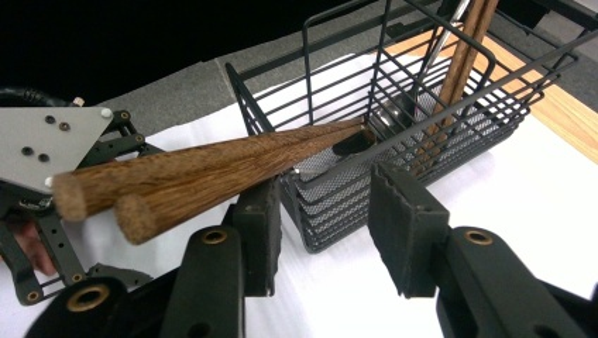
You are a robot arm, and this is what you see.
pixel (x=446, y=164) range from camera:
239 millimeters
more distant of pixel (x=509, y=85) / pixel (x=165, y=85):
pixel (x=165, y=85)
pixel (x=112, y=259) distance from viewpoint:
249 millimeters
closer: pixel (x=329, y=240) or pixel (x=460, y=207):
pixel (x=329, y=240)
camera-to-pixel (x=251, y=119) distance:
191 millimeters
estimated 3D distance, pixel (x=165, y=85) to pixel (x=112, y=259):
1105 millimeters
